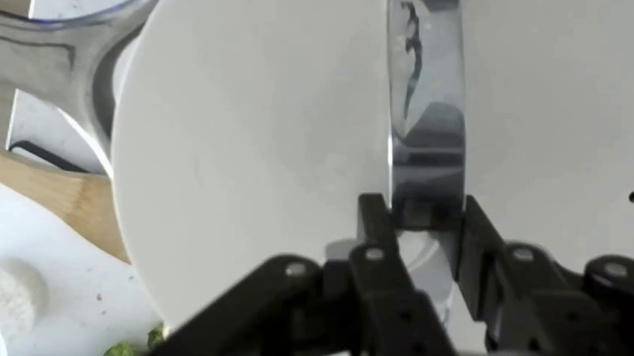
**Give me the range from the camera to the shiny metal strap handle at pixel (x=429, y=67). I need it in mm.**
Roughly 156 mm.

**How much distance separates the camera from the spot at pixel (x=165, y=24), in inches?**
Roughly 6.6 in.

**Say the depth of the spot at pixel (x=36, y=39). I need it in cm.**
Roughly 18.0 cm.

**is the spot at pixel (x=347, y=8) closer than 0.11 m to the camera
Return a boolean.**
False

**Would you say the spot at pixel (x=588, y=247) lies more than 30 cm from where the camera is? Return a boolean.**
False

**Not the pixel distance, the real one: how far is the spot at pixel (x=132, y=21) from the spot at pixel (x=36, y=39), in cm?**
Roughly 3.2 cm.

